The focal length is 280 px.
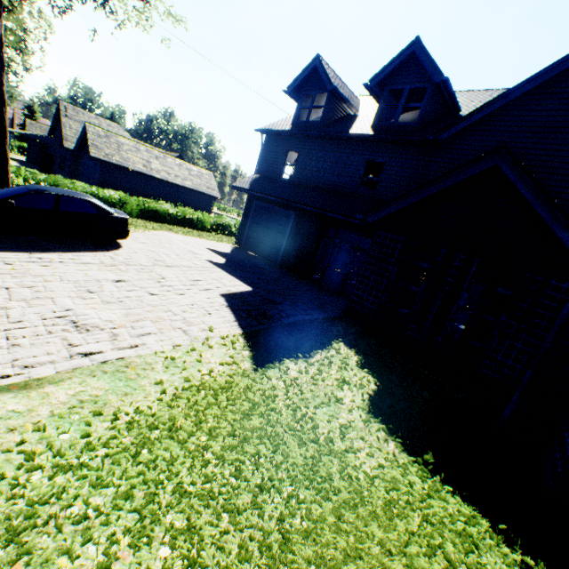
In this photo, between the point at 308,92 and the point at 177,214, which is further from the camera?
the point at 177,214

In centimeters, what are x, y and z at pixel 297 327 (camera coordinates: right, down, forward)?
(34, 114, 754)

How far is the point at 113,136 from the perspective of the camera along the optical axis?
76.0ft

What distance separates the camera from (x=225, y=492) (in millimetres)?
3188

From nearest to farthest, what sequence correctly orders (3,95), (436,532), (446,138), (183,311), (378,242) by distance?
(436,532)
(183,311)
(378,242)
(446,138)
(3,95)

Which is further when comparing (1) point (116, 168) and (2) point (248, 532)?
(1) point (116, 168)

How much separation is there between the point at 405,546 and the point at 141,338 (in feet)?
16.5

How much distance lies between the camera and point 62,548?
7.89 ft

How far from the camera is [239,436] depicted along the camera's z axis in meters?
4.03

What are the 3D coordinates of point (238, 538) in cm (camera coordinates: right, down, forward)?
(-46, 253, 283)

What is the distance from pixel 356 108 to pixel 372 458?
53.7ft

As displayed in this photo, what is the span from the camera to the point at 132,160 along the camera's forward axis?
23.2 metres

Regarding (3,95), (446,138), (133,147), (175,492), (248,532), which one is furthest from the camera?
(133,147)

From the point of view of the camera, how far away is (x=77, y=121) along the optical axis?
29578 millimetres

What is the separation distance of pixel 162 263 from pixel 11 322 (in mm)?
5083

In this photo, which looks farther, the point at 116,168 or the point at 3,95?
the point at 116,168

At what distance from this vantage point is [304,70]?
1445 centimetres

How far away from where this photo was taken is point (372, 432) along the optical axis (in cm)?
482

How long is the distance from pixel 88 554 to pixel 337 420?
11.9 feet

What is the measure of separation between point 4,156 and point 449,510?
65.4 ft

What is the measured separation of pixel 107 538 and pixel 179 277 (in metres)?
7.09

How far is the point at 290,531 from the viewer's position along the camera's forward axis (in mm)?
2977

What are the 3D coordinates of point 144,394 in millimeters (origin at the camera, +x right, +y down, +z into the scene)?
(-2148, 1684, 4363)
